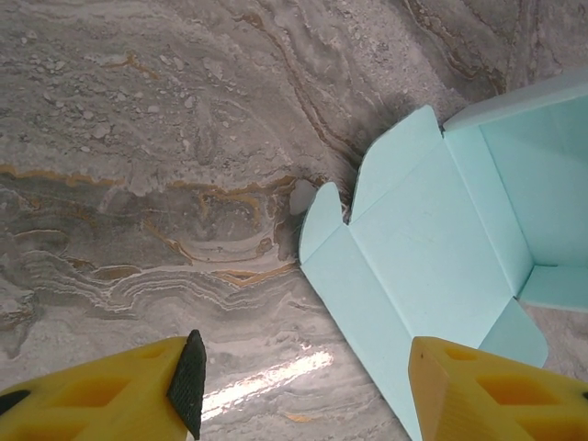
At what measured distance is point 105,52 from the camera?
0.14 metres

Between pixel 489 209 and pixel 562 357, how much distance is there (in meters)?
0.17

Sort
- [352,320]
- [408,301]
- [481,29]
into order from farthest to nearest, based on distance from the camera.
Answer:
[481,29] → [408,301] → [352,320]

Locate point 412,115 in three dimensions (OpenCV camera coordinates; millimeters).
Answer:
(65, -61, 206)

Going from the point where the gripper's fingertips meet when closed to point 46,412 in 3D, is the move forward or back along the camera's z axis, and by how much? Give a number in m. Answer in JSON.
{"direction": "back", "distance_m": 0.035}

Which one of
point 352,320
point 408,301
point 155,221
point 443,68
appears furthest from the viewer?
point 443,68

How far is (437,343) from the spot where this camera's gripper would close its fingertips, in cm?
3.3

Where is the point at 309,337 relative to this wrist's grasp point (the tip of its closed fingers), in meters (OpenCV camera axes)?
(0.004, 0.026, 0.094)

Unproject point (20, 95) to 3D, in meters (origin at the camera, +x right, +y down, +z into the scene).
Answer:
(-0.100, -0.045, 0.128)

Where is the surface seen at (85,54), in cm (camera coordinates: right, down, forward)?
(-8.3, -6.5, 13.9)

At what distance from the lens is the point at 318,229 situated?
185 millimetres

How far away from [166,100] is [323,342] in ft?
0.46

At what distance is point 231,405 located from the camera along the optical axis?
0.17 metres

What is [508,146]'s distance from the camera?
25.2 cm

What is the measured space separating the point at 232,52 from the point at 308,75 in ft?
0.14

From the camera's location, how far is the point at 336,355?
19.6cm

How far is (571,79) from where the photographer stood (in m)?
0.19

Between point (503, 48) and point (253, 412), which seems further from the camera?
point (503, 48)

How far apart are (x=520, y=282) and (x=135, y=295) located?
0.916 ft

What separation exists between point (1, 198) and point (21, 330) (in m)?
0.05

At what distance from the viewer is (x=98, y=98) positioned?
0.14m

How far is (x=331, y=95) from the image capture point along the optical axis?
0.20 meters

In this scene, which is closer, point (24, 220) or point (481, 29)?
point (24, 220)

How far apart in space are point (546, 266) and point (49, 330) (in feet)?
1.08

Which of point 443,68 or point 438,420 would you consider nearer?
point 438,420

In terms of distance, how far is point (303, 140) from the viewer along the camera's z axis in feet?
0.62

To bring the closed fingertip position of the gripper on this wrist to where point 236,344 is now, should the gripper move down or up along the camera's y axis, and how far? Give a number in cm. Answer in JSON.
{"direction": "down", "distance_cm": 2.2}
